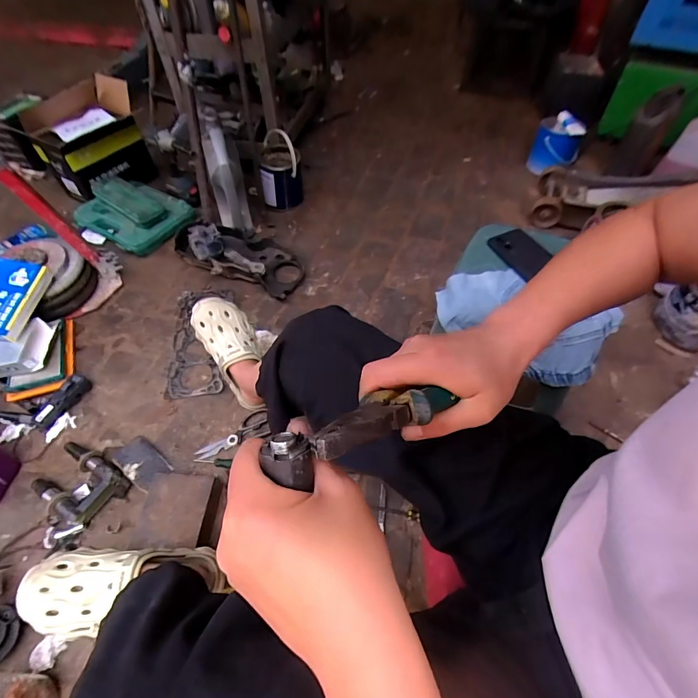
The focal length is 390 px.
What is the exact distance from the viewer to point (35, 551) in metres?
0.706

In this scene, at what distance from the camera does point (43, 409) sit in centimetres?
83.1

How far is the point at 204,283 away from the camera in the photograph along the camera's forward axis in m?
1.093

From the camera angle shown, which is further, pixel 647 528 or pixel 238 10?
pixel 238 10

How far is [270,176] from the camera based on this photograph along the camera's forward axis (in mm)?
1181

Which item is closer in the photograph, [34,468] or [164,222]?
[34,468]

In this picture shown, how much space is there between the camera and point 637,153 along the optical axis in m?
1.395

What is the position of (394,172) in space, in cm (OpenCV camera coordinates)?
(16.7, -64.4, 141.5)

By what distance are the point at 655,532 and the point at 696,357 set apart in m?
0.961

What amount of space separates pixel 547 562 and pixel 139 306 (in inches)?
42.30

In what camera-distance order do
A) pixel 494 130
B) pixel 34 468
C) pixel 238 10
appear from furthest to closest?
pixel 494 130, pixel 238 10, pixel 34 468

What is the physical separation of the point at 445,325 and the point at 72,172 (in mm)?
1242

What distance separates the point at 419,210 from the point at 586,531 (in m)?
1.149

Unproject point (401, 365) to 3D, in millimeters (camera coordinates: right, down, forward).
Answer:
(36, 11, 269)

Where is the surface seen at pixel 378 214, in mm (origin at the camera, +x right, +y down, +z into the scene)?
(98, -444, 1280)

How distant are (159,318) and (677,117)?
181.9 cm

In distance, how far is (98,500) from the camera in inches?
28.69

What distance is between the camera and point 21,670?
0.606 metres

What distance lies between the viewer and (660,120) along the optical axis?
4.025 feet

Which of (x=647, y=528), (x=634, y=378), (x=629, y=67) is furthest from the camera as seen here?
(x=629, y=67)

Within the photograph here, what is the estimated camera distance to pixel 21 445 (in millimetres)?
824

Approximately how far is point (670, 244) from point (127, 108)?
1594 millimetres

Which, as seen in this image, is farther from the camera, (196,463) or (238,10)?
(238,10)
